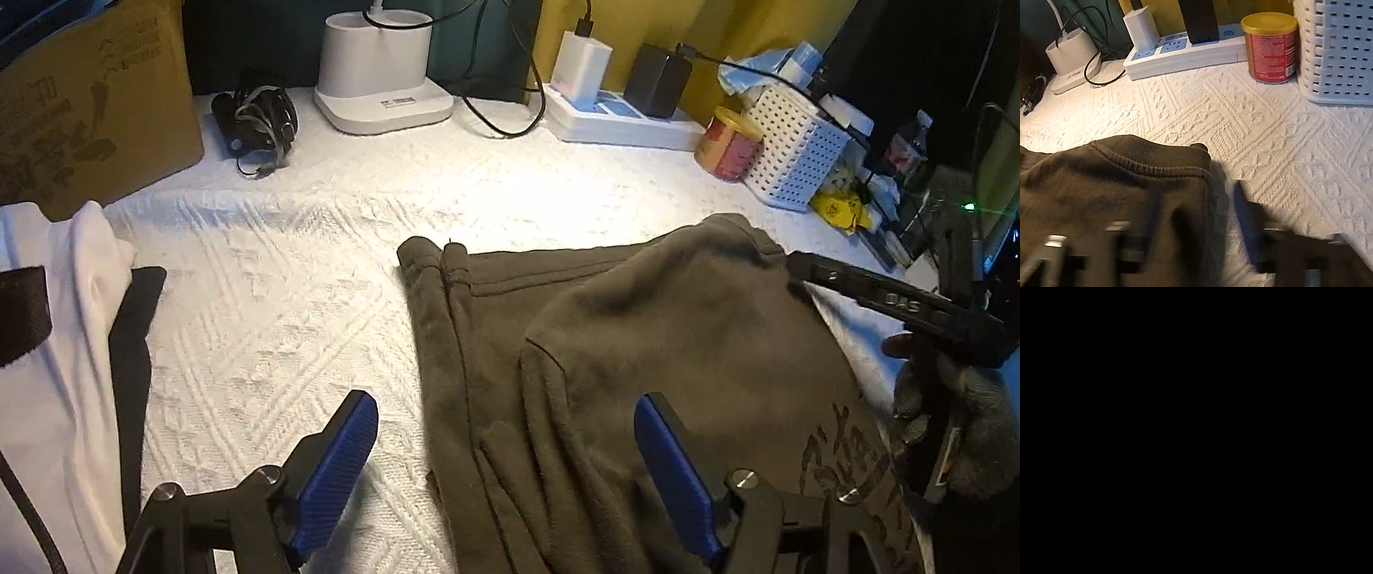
What's the range from the camera to the garment @ (1095, 189) in centimeters?
Answer:
about 14.8 cm
Under 28 cm from the camera, the red can @ (1272, 49)? True or false?
Answer:
true
Pixel (1314, 227) is how far from the camera in centimeters?
Answer:
about 11.5 cm
In terms of depth, which comes first from the camera: the white basket @ (1352, 41) or pixel (1058, 222)?
Answer:
the white basket @ (1352, 41)
Please tell me the depth of pixel (1316, 69) as seen from the camera. (Unit: centimeters)
Answer:
about 15.1 cm
How far off is pixel (1156, 147) from whoever took this picture in centimeters?
Answer:
about 15.2 cm
What depth would a depth sensor at the camera report for pixel (1162, 158) in centimeters?
Answer:
about 14.6 cm
Q: distance between pixel (1058, 222) and the red can @ (1272, 49) in centimeters?
Answer:
about 24.5 cm
